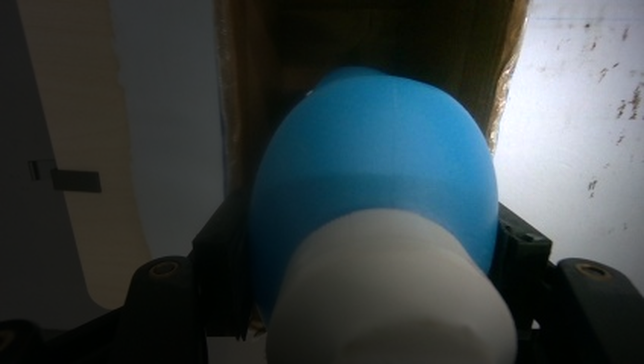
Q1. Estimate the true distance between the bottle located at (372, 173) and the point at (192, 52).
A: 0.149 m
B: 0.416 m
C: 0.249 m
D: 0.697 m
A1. C

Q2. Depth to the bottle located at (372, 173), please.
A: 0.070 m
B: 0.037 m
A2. A

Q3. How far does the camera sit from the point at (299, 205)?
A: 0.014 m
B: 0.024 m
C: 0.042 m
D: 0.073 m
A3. D

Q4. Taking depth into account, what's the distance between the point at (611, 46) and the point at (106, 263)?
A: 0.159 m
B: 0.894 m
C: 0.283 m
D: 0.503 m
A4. D

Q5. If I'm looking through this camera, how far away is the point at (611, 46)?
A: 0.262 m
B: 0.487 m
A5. A

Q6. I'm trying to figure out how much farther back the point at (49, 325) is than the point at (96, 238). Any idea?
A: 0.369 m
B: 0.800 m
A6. B

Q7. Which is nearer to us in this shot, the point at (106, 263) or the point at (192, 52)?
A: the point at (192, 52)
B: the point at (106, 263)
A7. A

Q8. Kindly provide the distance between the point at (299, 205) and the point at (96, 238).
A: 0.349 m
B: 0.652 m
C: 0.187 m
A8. A

